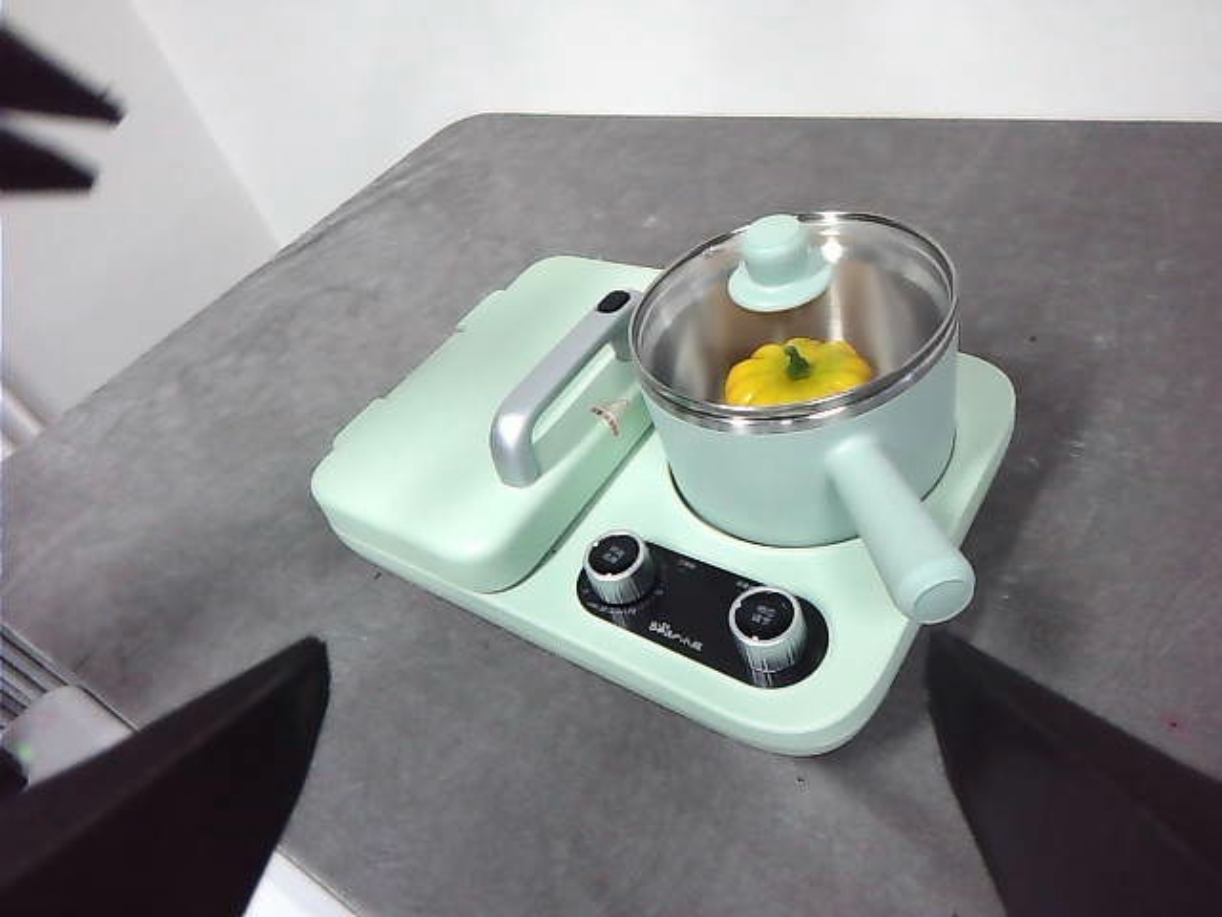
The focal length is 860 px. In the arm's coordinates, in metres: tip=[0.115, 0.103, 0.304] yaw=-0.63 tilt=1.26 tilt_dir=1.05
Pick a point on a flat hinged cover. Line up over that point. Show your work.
Flat hinged cover: at (449, 469)
Where the gripper would land: below the picture
Offset right in the picture: about -0.162 m
Offset up in the picture: about 0.292 m
Picture right, in the arm's axes = (cos(yaw), sin(yaw)) = (cos(-0.63), sin(-0.63)) = (0.808, -0.589)
Picture up, in the arm's axes = (-sin(yaw), cos(yaw)) = (0.589, 0.808)
Move = offset right * picture right + offset up * picture up = -0.162 * (0.808, -0.589) + 0.292 * (0.589, 0.808) = (0.041, 0.331) m
Target = tip + move = (0.115, 0.103) + (0.041, 0.331) = (0.156, 0.434) m
Length of the move = sqrt(0.041^2 + 0.331^2) = 0.334 m
Lined up to begin with (within 0.02 m)? 0.334 >= 0.02, so no
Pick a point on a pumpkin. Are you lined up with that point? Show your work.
Pumpkin: at (800, 373)
Where the gripper would land: below the picture
Offset right in the picture: about 0.039 m
Offset up in the picture: about 0.275 m
Picture right, in the arm's axes = (cos(yaw), sin(yaw)) = (cos(-0.63), sin(-0.63)) = (0.808, -0.589)
Picture up, in the arm's axes = (-sin(yaw), cos(yaw)) = (0.589, 0.808)
Move = offset right * picture right + offset up * picture up = 0.039 * (0.808, -0.589) + 0.275 * (0.589, 0.808) = (0.193, 0.199) m
Target = tip + move = (0.115, 0.103) + (0.193, 0.199) = (0.308, 0.302) m
Length of the move = sqrt(0.193^2 + 0.199^2) = 0.277 m
Lined up (within 0.02 m)? 0.277 >= 0.02, so no
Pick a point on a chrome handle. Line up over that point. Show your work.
Chrome handle: at (545, 392)
Where the gripper would land: below the picture
Offset right in the picture: about -0.094 m
Offset up in the picture: about 0.300 m
Picture right, in the arm's axes = (cos(yaw), sin(yaw)) = (cos(-0.63), sin(-0.63)) = (0.808, -0.589)
Picture up, in the arm's axes = (-sin(yaw), cos(yaw)) = (0.589, 0.808)
Move = offset right * picture right + offset up * picture up = -0.094 * (0.808, -0.589) + 0.300 * (0.589, 0.808) = (0.101, 0.298) m
Target = tip + move = (0.115, 0.103) + (0.101, 0.298) = (0.216, 0.401) m
Length of the move = sqrt(0.101^2 + 0.298^2) = 0.315 m
Lined up to begin with (within 0.02 m)? 0.315 >= 0.02, so no
